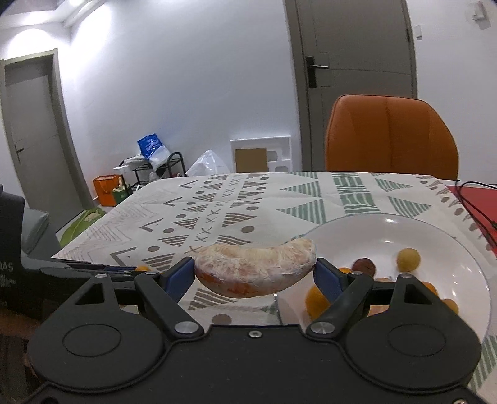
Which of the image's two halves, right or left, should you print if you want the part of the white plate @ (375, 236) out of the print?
left
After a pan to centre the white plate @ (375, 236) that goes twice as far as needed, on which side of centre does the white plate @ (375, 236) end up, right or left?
left
